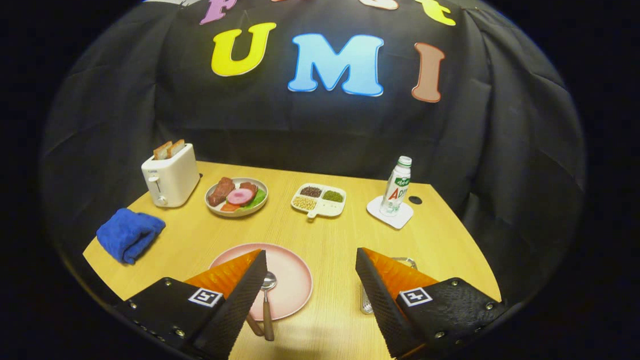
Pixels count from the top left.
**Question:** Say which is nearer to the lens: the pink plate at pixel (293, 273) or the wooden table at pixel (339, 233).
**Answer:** The pink plate

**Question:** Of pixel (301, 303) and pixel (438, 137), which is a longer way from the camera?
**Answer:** Pixel (438, 137)

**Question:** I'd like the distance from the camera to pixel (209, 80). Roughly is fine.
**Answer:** Approximately 607 mm

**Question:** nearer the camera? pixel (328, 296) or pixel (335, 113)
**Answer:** Pixel (328, 296)

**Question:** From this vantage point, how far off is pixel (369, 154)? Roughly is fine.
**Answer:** Approximately 738 mm

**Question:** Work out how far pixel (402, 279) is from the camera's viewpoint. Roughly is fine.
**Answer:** Approximately 90 mm

